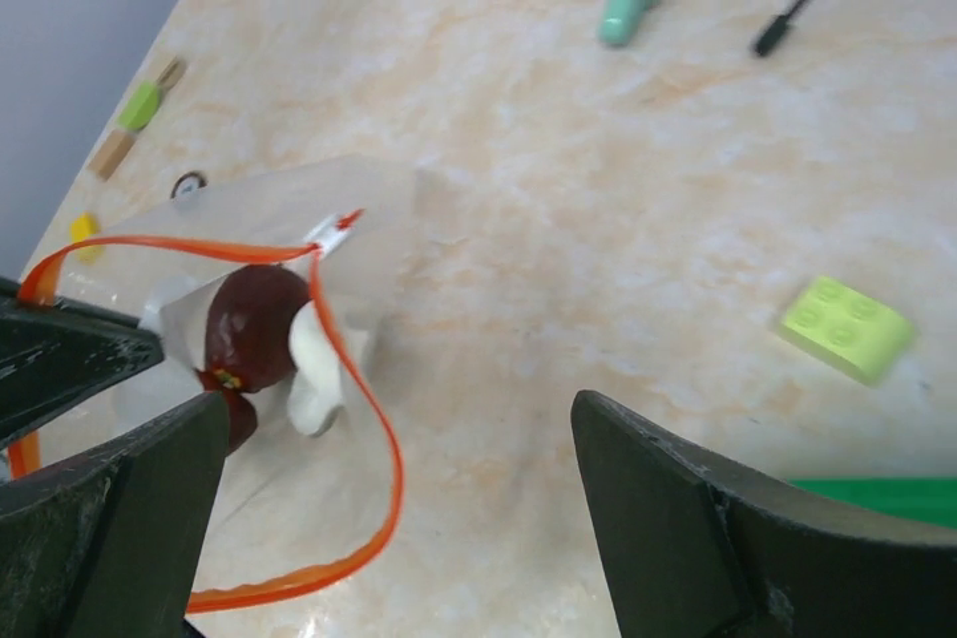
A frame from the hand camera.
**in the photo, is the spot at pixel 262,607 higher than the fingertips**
No

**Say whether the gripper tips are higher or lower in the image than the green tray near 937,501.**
Higher

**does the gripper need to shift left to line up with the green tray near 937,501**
No

